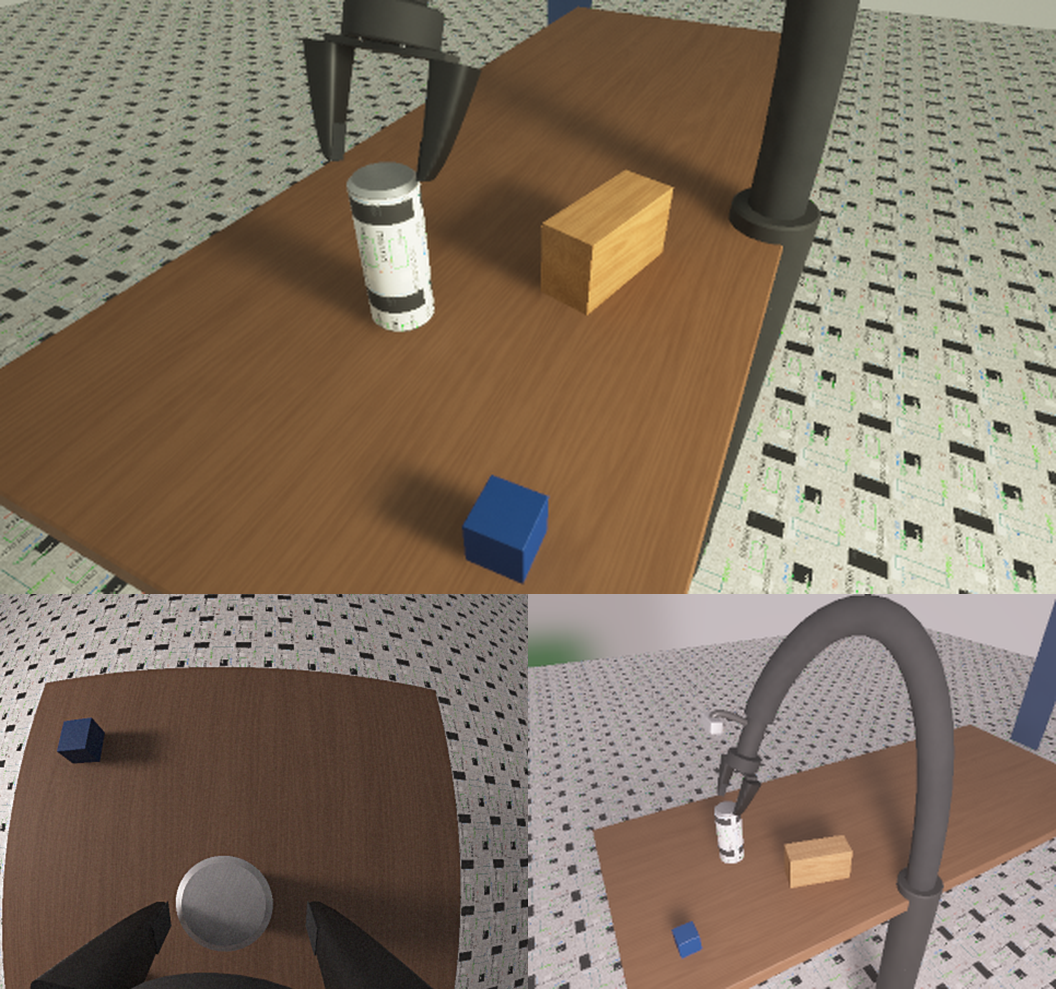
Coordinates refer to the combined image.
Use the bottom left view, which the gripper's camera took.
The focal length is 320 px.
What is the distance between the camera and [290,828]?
0.306 meters

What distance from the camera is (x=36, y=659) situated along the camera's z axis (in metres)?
1.213

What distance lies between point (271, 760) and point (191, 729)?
0.094 m

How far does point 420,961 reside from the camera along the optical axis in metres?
0.270

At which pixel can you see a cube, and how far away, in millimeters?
(81, 740), 287 millimeters

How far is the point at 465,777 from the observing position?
1101mm

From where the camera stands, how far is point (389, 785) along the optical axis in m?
0.325

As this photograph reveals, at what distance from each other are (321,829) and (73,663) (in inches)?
56.71

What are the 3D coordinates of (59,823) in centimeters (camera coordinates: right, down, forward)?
(-22.5, 3.1, 29.8)

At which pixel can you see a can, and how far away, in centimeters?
(224, 903), 15.7 centimeters

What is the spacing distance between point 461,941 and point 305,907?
102.5 cm

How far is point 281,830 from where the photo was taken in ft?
1.001

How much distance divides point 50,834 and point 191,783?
0.570 feet

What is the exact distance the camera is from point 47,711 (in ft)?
1.114

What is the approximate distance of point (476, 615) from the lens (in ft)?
4.737

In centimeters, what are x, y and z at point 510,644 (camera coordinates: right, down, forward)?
(152.4, -96.4, 140.5)
